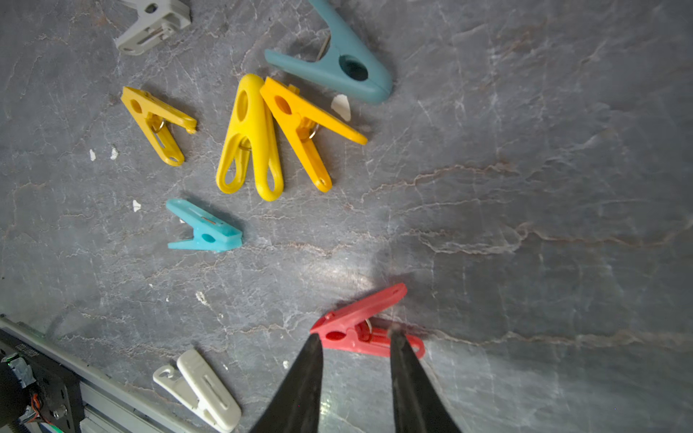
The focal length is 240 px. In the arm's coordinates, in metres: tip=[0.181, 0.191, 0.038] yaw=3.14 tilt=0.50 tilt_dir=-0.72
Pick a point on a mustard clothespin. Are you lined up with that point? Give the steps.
Mustard clothespin: at (251, 125)
Going straight down, the gripper lands at: (369, 321)
Offset right in the image ~ -0.059 m
Offset up in the image ~ 0.085 m
Image right, in the arm's axes = (cos(yaw), sin(yaw)) = (cos(3.14), sin(3.14)) = (-1.000, 0.002)
Image up, in the arm's axes = (-sin(yaw), cos(yaw)) = (-0.002, -1.000)
Move = offset right * image right + offset up * image up = -0.059 * (-1.000, 0.002) + 0.085 * (-0.002, -1.000) = (0.059, -0.085) m
Target = tip + move = (0.181, 0.191) + (0.059, -0.085) = (0.240, 0.106) m
Distance to move = sqrt(0.059**2 + (-0.085)**2) = 0.103 m
Lined up (within 0.02 m)? 0.103 >= 0.02, so no
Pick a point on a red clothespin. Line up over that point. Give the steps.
Red clothespin: at (345, 329)
Going straight down, the gripper lands at: (369, 321)
Offset right in the image ~ -0.013 m
Offset up in the image ~ -0.007 m
Image right, in the arm's axes = (cos(yaw), sin(yaw)) = (cos(3.14), sin(3.14)) = (-1.000, 0.002)
Image up, in the arm's axes = (-sin(yaw), cos(yaw)) = (-0.002, -1.000)
Move = offset right * image right + offset up * image up = -0.013 * (-1.000, 0.002) + (-0.007) * (-0.002, -1.000) = (0.013, 0.007) m
Target = tip + move = (0.181, 0.191) + (0.013, 0.007) = (0.194, 0.198) m
Distance to move = sqrt(0.013**2 + 0.007**2) = 0.015 m
Lined up before moving (within 0.02 m)? 0.015 < 0.02, so yes
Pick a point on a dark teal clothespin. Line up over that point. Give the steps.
Dark teal clothespin: at (350, 71)
Going straight down, the gripper lands at: (369, 321)
Offset right in the image ~ -0.010 m
Offset up in the image ~ 0.103 m
Image right, in the arm's axes = (cos(yaw), sin(yaw)) = (cos(3.14), sin(3.14)) = (-1.000, 0.002)
Image up, in the arm's axes = (-sin(yaw), cos(yaw)) = (-0.002, -1.000)
Move = offset right * image right + offset up * image up = -0.010 * (-1.000, 0.002) + 0.103 * (-0.002, -1.000) = (0.010, -0.103) m
Target = tip + move = (0.181, 0.191) + (0.010, -0.103) = (0.191, 0.088) m
Distance to move = sqrt(0.010**2 + (-0.103)**2) = 0.103 m
Lined up before moving (within 0.02 m)? 0.103 >= 0.02, so no
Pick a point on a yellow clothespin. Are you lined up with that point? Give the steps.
Yellow clothespin: at (150, 112)
Going straight down, the gripper lands at: (369, 321)
Offset right in the image ~ -0.139 m
Offset up in the image ~ 0.097 m
Image right, in the arm's axes = (cos(yaw), sin(yaw)) = (cos(3.14), sin(3.14)) = (-1.000, 0.002)
Image up, in the arm's axes = (-sin(yaw), cos(yaw)) = (-0.002, -1.000)
Move = offset right * image right + offset up * image up = -0.139 * (-1.000, 0.002) + 0.097 * (-0.002, -1.000) = (0.139, -0.097) m
Target = tip + move = (0.181, 0.191) + (0.139, -0.097) = (0.320, 0.094) m
Distance to move = sqrt(0.139**2 + (-0.097)**2) = 0.169 m
Lined up (within 0.02 m)? 0.169 >= 0.02, so no
